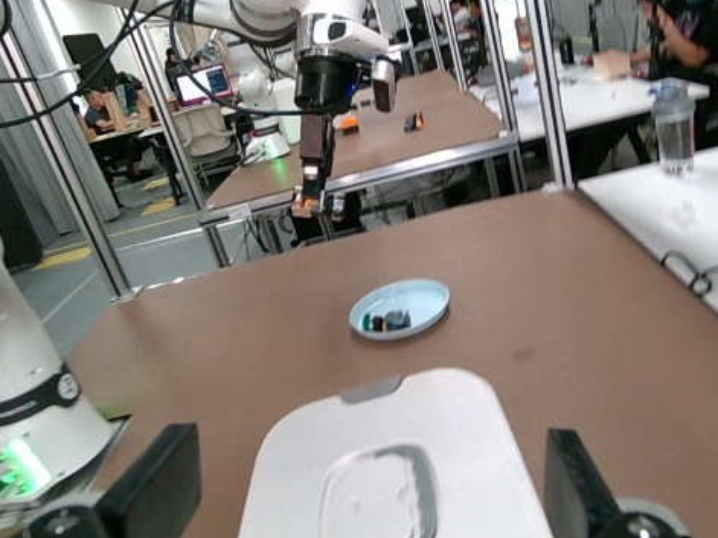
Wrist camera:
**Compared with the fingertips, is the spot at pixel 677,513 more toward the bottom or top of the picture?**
Bottom.

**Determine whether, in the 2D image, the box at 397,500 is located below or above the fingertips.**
Below.

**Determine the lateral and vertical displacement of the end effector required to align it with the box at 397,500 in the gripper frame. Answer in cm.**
Left by 0.2 centimetres / down by 19.3 centimetres.

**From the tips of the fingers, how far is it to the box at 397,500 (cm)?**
34.3 centimetres.

